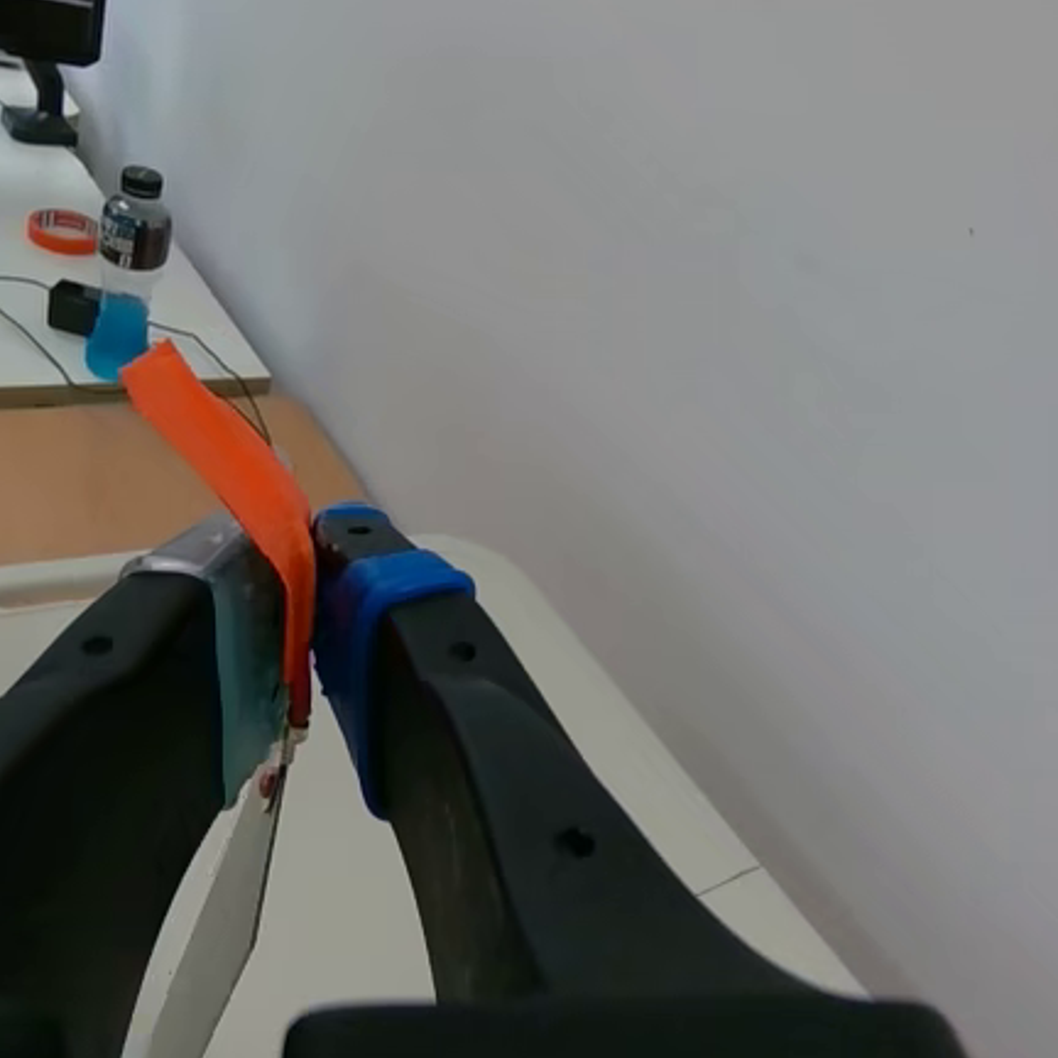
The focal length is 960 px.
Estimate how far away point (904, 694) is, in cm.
56.5
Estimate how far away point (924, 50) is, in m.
0.511
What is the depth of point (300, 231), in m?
1.074
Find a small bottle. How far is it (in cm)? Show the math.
Location: (133, 224)
Opposite edges: (119, 370), (142, 167)
Size in pixels = √((142 − 119)² + (370 − 167)²) = 204 px
True size ≈ 21.2 cm
Distance = focal length × true size ÷ size in pixels = 960 × 21.2 ÷ 204 = 99.8 cm
